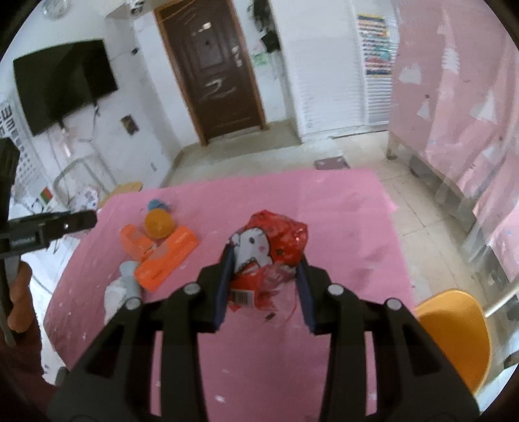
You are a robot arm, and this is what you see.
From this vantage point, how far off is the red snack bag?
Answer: 4.2 inches
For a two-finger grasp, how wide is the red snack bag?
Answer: 1.4 inches
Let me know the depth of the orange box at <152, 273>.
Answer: 7.5 inches
